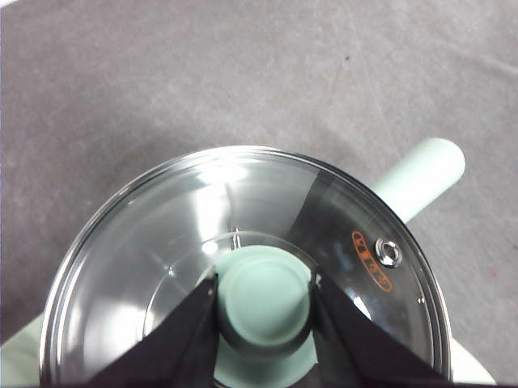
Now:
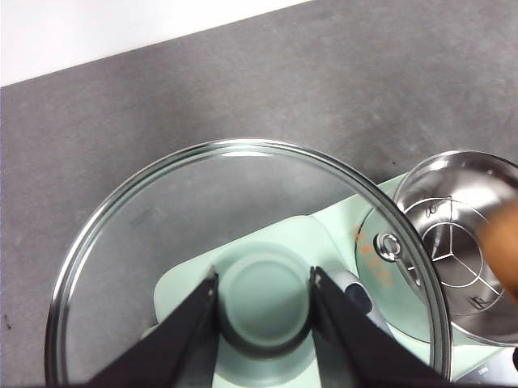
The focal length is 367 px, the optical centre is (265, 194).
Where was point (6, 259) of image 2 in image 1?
out of view
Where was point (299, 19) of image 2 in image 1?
[27, 17]
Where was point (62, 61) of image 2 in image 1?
out of view
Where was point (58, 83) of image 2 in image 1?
out of view
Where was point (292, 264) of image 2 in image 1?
moved
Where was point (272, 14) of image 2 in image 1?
out of view
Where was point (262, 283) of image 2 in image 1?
moved
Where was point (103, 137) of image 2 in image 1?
out of view
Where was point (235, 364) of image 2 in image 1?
moved
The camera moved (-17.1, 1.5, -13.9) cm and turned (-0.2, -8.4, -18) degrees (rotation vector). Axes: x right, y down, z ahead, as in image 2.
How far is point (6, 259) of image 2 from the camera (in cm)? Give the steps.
Same point in image 1: out of view, so can't triangulate
Depth by eye ~ 38.4 cm
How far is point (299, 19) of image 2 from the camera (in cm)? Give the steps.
Same point in image 1: (27, 17)
Lens distortion: small
Without the rotation = (27, 17) rotated by (0.2, 8.4, 18) degrees = (156, -25)
Shift in x = 156 - 299 = -143 px
Pixels from centre = 156 - 265 = -109 px
Depth = (focal length * move right - pixels from centre * move ahead) / shift = (367 * (-17.1) - (-109) * (-13.9)) / (-143) = (-6275.7 - 1515.1) / (-143) = -7790.8 / (-143) = 54.5 cm
